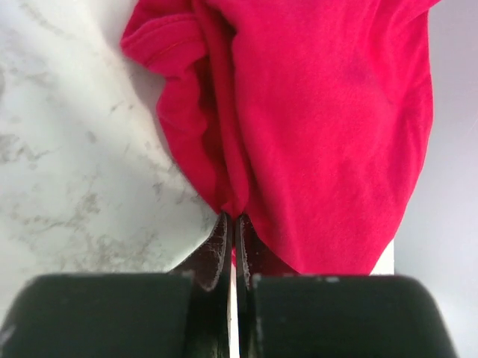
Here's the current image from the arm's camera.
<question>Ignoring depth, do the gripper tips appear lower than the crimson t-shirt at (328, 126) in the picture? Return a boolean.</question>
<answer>True.</answer>
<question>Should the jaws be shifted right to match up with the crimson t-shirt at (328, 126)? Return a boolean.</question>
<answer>True</answer>
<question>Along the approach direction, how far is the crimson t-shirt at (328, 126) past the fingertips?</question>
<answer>0.044 meters.</answer>
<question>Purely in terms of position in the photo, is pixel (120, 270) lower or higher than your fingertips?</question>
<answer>Lower.</answer>
